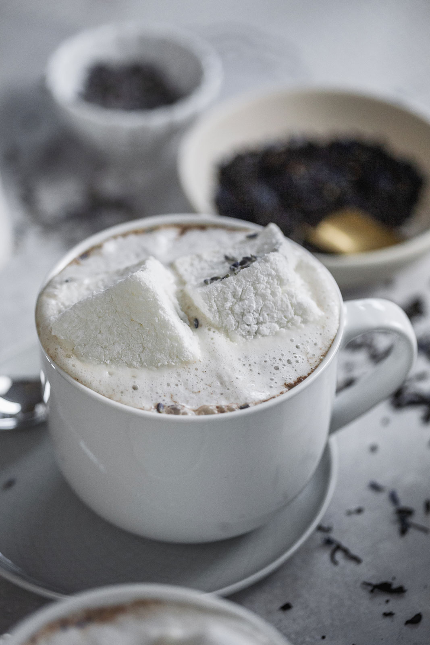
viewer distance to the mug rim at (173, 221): 12.1 inches.
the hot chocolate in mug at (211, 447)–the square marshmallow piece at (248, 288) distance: 1.9 inches.
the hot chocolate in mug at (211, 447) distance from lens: 10.1 inches.
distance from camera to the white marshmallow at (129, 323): 10.5 inches.
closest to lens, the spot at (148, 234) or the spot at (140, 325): The spot at (140, 325).
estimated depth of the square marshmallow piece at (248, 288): 10.8 inches.
